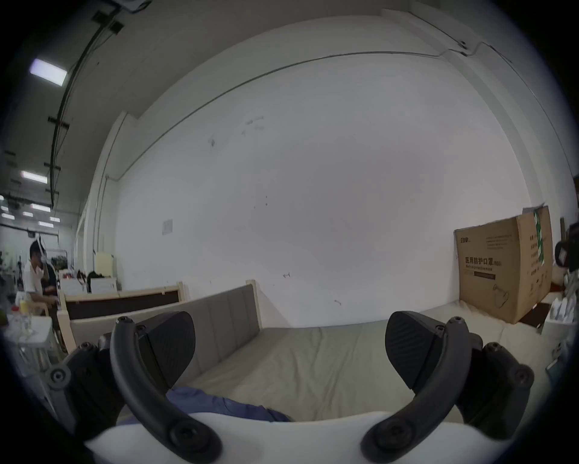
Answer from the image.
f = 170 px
**Question:** From the camera's viewpoint, is the spot at (365, 189) closer in than the spot at (312, 83)? Return JSON.
**Answer:** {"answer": true}

**Question:** In this photo, does the spot at (366, 197) lie less than 0.8 m from the point the shot was taken from? Return JSON.
**Answer:** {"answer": false}

**Question:** Along the viewing direction, how far away is the spot at (172, 259)? (Unit: metres) Return JSON.
**Answer:** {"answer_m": 1.57}

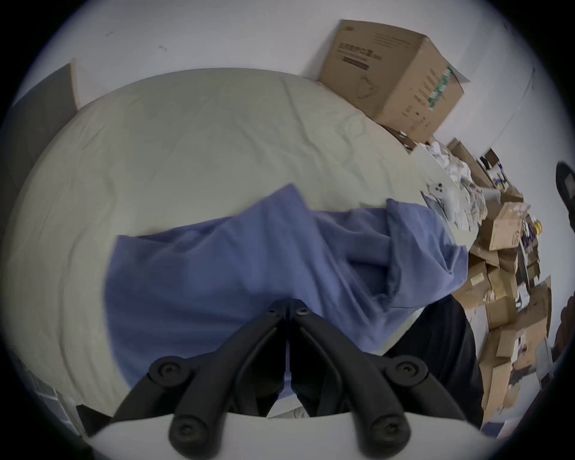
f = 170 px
**Question:** From the camera's viewpoint, is the spot at (367, 205) closer in than the spot at (254, 88)? Return JSON.
**Answer:** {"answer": true}

**Question:** In this photo, does the spot at (341, 289) lie less than 0.22 m from the point the shot was taken from? Return JSON.
**Answer:** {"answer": true}

**Question:** Along the viewing direction, how far away is the spot at (393, 222)? (Unit: metres) Return JSON.
**Answer:** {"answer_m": 0.19}

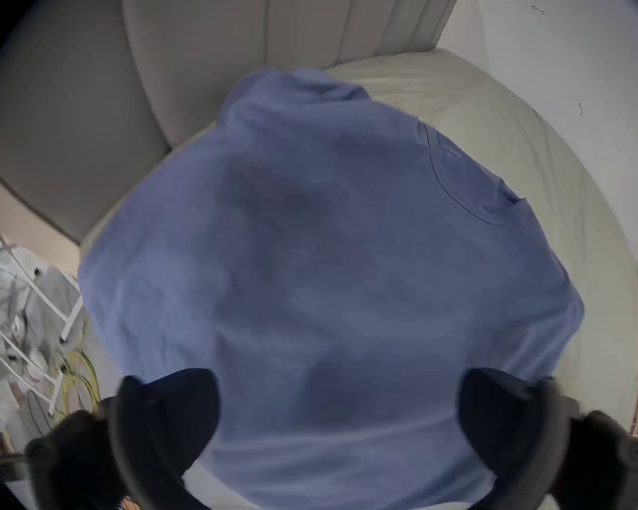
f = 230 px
**Question:** From the camera's viewpoint, is the spot at (465, 244) closer in than the spot at (324, 364)? Return JSON.
**Answer:** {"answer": false}

**Question:** In this photo, does the spot at (462, 202) lie less than 0.088 m from the point the shot was taken from? Return JSON.
**Answer:** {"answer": false}

**Question:** Along the viewing direction, how far away is the spot at (406, 289)? (Unit: metres) Return JSON.
**Answer:** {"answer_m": 0.17}

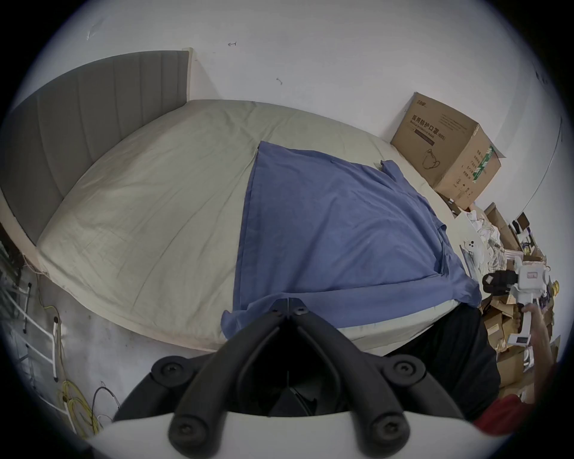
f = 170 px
**Question:** From the camera's viewpoint, is the spot at (358, 295) closer in than the spot at (247, 177)? Return JSON.
**Answer:** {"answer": true}

**Question:** In this photo, does the spot at (324, 185) lie less than 0.5 m from the point the shot was taken from? Return JSON.
**Answer:** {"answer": true}

**Question:** Along the viewing direction, how far away is the spot at (157, 206)? (Unit: metres) Return JSON.
**Answer:** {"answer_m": 0.24}

